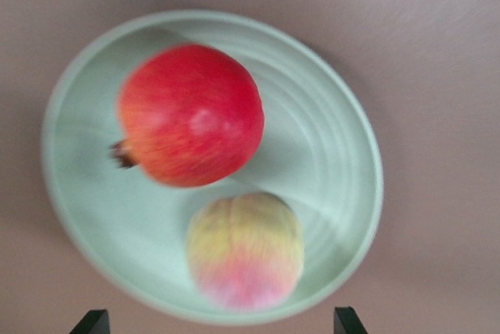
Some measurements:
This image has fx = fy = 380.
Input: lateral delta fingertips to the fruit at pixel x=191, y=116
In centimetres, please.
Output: 1.6 cm to the left
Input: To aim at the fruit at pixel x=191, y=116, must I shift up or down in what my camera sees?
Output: Up
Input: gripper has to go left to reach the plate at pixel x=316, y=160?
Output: Nope
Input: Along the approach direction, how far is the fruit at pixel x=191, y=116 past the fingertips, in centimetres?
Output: Approximately 2.9 cm
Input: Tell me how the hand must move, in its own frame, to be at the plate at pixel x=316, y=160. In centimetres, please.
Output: 5.6 cm to the right, 6.1 cm up, 9.0 cm forward
